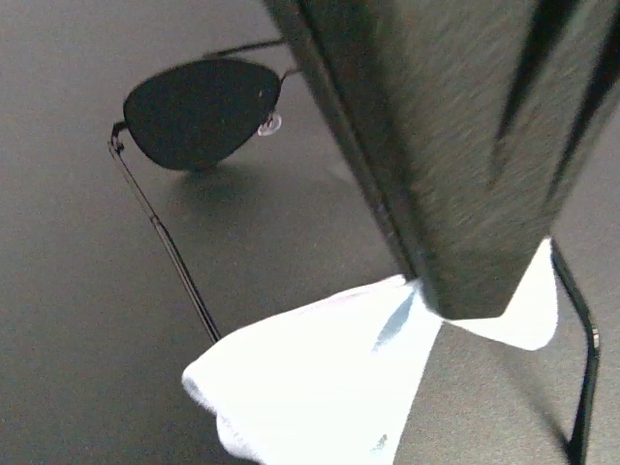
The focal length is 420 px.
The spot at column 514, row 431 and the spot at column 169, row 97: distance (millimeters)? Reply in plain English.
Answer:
The estimated distance from the spot at column 169, row 97 to the spot at column 514, row 431 is 162 millimeters.
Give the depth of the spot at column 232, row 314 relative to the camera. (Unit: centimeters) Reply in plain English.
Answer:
Relative to the camera, the spot at column 232, row 314 sits at a depth of 16.0 centimeters.
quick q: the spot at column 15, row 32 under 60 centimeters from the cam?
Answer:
Yes.
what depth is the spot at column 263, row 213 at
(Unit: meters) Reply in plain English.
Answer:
In camera coordinates, the spot at column 263, row 213 has a depth of 0.181 meters.
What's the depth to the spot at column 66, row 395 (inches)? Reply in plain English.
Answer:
In camera coordinates, the spot at column 66, row 395 has a depth of 5.8 inches.
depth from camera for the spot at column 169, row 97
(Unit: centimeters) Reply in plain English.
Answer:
Relative to the camera, the spot at column 169, row 97 sits at a depth of 14.3 centimeters.
